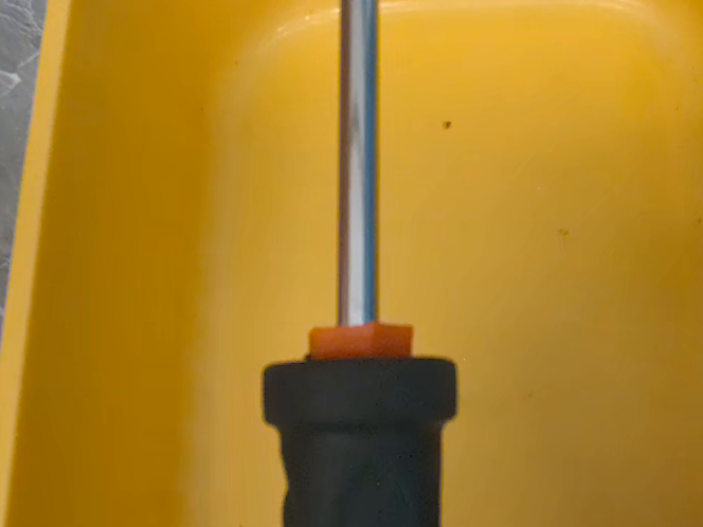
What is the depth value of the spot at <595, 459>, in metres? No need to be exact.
approximately 0.17 m
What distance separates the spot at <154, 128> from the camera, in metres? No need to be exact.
approximately 0.18 m
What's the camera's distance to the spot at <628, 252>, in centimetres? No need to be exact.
approximately 18 cm
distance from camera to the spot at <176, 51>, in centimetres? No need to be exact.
approximately 19 cm
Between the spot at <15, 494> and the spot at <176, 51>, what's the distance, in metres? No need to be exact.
approximately 0.11 m
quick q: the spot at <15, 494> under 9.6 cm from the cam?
no
